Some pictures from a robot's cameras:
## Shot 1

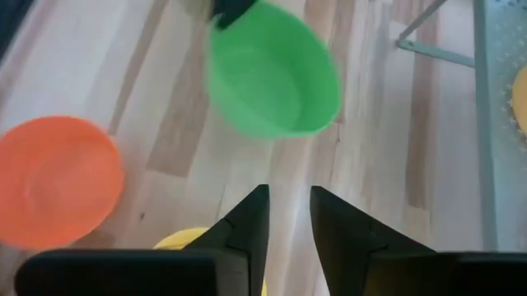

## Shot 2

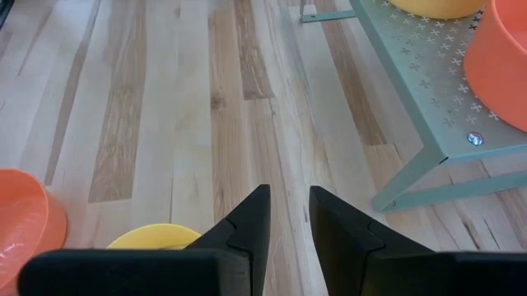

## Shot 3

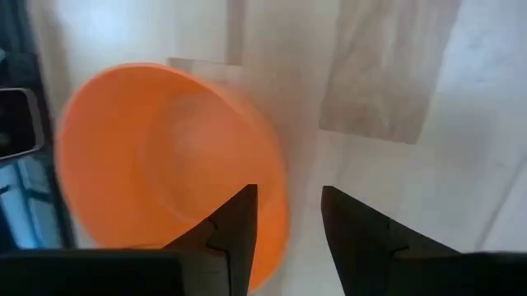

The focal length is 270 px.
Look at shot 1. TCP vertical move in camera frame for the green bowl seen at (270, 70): Up.
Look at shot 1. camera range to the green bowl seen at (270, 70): 0.281 m.
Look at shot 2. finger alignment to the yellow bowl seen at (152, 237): 0.109 m left, 0.097 m down.
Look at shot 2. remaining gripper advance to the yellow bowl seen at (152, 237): 0.094 m.
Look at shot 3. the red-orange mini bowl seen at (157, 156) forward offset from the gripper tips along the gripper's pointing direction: 0.060 m.
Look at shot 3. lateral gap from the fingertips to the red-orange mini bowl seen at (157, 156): 0.079 m left.
